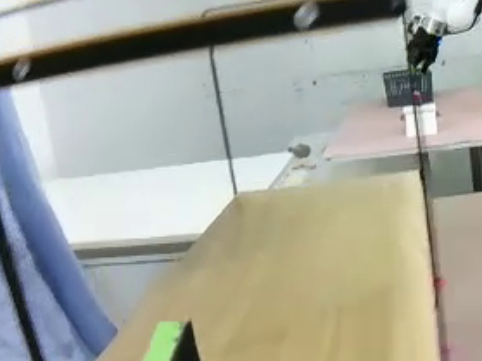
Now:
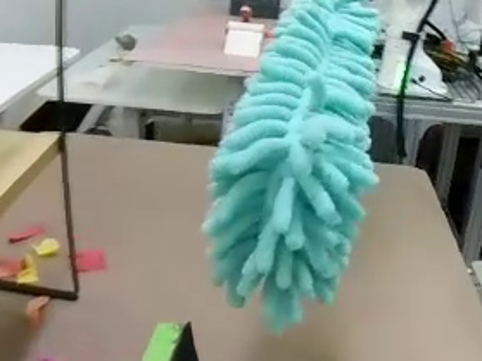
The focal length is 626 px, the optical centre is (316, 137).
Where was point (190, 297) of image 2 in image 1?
out of view
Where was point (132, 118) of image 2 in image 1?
hidden
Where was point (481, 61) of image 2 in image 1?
out of view
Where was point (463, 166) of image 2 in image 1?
out of view
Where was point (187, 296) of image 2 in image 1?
out of view
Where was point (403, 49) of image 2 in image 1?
out of view
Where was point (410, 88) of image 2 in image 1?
out of view
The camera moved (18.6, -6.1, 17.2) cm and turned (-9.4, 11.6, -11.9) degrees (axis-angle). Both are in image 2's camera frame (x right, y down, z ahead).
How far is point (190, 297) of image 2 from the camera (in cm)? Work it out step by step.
In image 1: out of view, so can't triangulate
Depth by eye ≈ 56.9 cm
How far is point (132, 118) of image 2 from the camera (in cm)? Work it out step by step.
In image 1: hidden, so can't triangulate
Depth by eye ≈ 188.8 cm
